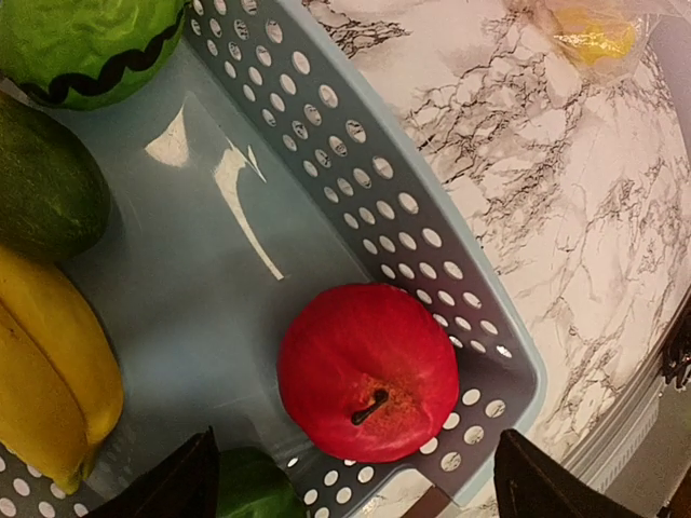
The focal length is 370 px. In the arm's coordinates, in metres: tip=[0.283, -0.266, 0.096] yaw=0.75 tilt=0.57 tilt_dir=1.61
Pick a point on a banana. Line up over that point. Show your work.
Banana: pixel (54, 434)
Spot straight below the gripper: (324, 418)
Error right in the image ≈ -0.098 m
Error up in the image ≈ -0.003 m
Image right, in the arm's axes = (cos(yaw), sin(yaw)) = (cos(0.75), sin(0.75)) = (0.732, 0.682)
Image up, in the arm's axes = (-sin(yaw), cos(yaw)) = (-0.682, 0.732)
Move = error right × image right + error up × image up = -0.098 × (0.732, 0.682) + (-0.003) × (-0.682, 0.732) = (-0.070, -0.069) m
Goal = tip + move = (0.283, -0.266) + (-0.070, -0.069) = (0.213, -0.335) m
Distance to move = √((-0.070)² + (-0.069)²) = 0.098 m
Lined up before the move (within 0.02 m)? 0.098 ≥ 0.02, so no
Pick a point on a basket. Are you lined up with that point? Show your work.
Basket: pixel (270, 183)
Spot straight below the gripper: (324, 418)
Error right in the image ≈ -0.007 m
Error up in the image ≈ 0.092 m
Image right, in the arm's axes = (cos(yaw), sin(yaw)) = (cos(0.75), sin(0.75)) = (0.732, 0.682)
Image up, in the arm's axes = (-sin(yaw), cos(yaw)) = (-0.682, 0.732)
Move = error right × image right + error up × image up = -0.007 × (0.732, 0.682) + 0.092 × (-0.682, 0.732) = (-0.068, 0.063) m
Goal = tip + move = (0.283, -0.266) + (-0.068, 0.063) = (0.215, -0.203) m
Distance to move = √((-0.068)² + 0.063²) = 0.093 m
Lined up (within 0.02 m)? 0.093 ≥ 0.02, so no
